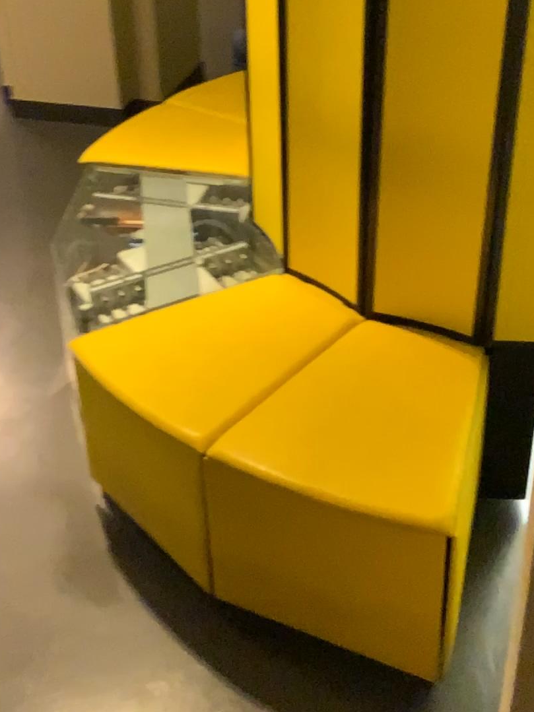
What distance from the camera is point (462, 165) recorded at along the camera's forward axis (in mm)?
2184

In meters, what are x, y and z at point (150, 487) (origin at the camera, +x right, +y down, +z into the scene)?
(-0.26, 0.29, 2.35)

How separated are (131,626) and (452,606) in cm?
72

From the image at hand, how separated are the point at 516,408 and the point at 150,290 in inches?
37.2

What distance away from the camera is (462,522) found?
2046 millimetres

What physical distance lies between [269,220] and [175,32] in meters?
2.46

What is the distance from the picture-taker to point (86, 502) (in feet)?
8.92

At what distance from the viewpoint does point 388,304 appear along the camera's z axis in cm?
247

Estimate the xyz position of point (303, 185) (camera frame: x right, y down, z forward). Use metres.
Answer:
(0.09, -0.40, 2.47)

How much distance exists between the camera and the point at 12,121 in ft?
15.7

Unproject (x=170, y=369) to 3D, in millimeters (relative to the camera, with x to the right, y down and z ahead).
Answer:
(-213, 28, 2333)

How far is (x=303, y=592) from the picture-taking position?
7.19 feet

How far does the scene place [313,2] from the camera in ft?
7.17

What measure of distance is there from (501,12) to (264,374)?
0.89 meters

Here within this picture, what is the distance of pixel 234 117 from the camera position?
131 inches

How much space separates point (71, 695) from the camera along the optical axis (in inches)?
88.4
